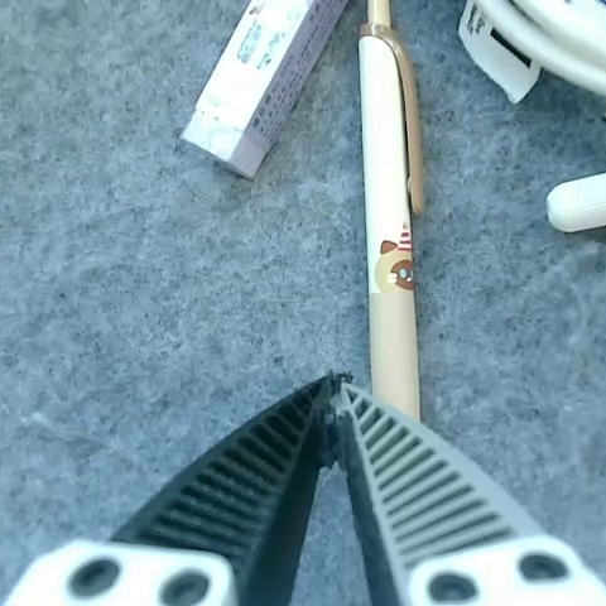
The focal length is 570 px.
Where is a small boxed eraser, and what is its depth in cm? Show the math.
Location: (265, 75)
Edge pixels: (224, 51), (301, 91)
Size in pixels = √((301 - 224)² + (91 - 51)²) = 87 px
True size ≈ 2.1 cm
Distance = focal length × true size / size in pixels = 570 × 2.1 / 87 = 13.8 cm
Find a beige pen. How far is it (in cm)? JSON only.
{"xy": [390, 241], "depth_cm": 13.4}
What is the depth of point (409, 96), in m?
0.141
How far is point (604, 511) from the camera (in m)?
0.123
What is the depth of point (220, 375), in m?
0.146
